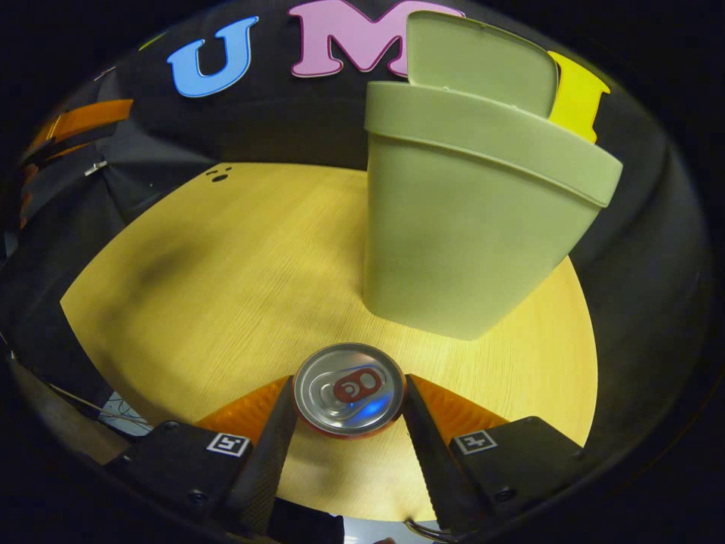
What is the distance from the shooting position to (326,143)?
1.791 ft

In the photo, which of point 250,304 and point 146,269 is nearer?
point 250,304

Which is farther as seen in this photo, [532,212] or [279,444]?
[532,212]

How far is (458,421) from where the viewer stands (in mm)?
82

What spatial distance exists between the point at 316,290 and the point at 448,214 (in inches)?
8.45

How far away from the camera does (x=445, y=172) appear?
135mm

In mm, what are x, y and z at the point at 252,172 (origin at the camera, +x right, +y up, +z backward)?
(-322, 341, -613)

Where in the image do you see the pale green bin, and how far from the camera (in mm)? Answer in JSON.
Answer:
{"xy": [468, 227], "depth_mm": 159}

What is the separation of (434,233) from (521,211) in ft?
0.226

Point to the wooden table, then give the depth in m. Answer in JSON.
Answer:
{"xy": [227, 264], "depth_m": 0.345}

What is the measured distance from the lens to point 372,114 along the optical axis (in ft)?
0.410

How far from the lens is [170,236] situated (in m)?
0.399

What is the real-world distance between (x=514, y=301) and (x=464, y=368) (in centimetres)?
11.2

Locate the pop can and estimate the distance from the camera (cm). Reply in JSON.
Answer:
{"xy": [349, 390], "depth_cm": 11.4}

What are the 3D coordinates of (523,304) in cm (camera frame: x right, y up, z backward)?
(25.3, -5.4, -31.4)

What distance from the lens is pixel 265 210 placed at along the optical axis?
459 millimetres

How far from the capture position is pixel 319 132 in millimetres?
514

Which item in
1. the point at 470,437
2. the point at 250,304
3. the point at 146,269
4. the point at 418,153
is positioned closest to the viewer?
the point at 470,437

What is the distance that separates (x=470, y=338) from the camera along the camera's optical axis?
10.37 inches

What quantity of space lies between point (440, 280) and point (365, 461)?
0.213 meters
